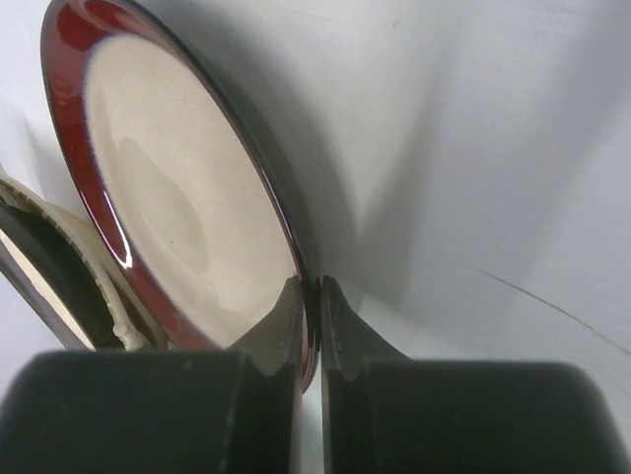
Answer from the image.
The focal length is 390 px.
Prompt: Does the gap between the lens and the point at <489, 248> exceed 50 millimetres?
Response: Yes.

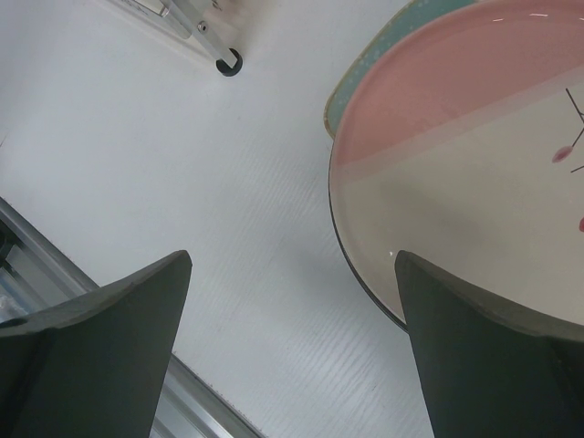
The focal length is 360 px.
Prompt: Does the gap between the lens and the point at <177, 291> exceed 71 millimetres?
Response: Yes.

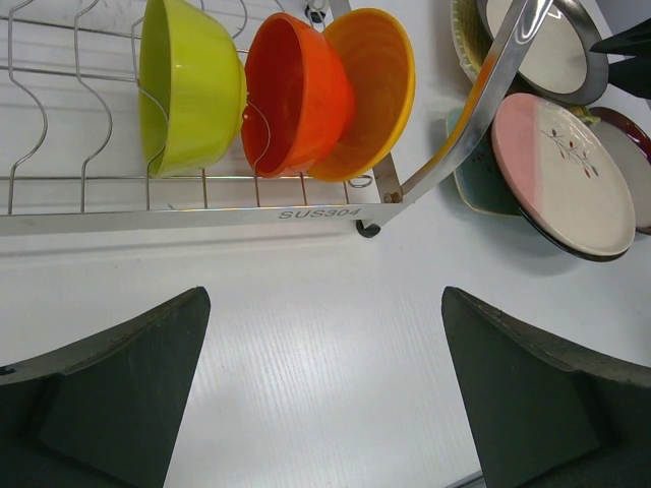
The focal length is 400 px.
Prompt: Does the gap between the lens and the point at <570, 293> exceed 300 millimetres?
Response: Yes.

